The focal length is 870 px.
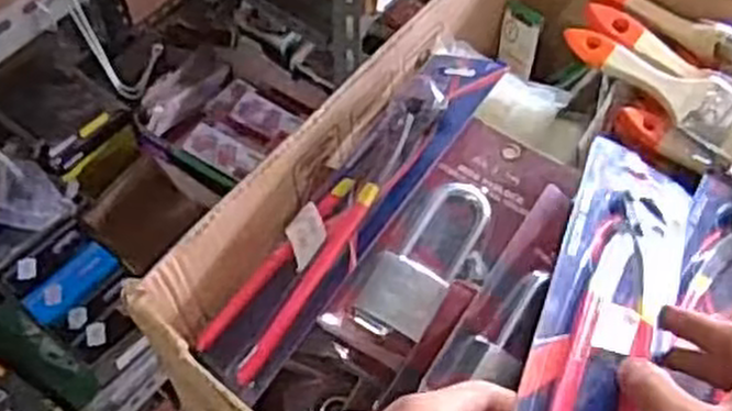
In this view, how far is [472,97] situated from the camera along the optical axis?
1.841ft

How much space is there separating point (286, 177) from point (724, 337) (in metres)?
0.281

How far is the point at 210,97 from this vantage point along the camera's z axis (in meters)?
1.241

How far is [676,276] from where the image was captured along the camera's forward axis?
527mm

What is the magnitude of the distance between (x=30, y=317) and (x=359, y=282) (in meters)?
0.613

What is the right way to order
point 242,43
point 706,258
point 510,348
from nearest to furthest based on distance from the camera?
point 510,348 < point 706,258 < point 242,43

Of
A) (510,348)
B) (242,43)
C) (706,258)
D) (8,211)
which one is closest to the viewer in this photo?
(510,348)

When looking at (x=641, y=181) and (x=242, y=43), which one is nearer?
(x=641, y=181)

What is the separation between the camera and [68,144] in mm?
1127

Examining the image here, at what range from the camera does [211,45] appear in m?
1.278

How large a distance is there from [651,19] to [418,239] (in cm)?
27.3

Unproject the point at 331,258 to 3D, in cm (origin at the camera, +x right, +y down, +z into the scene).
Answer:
(-2.1, 3.3, 53.2)

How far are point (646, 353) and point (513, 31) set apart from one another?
0.326 meters

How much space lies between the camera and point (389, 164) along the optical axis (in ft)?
1.828

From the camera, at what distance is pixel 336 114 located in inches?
22.88

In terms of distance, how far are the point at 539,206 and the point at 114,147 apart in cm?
77.0

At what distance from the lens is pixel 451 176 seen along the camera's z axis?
55.4 cm

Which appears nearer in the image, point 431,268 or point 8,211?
point 431,268

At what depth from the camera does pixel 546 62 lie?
763 mm

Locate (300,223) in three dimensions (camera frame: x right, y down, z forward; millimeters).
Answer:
(-41, 12, 560)

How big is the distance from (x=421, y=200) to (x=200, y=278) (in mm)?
144

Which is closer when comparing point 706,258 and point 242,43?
point 706,258

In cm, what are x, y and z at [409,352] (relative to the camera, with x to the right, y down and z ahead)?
(2.6, 8.6, 50.4)
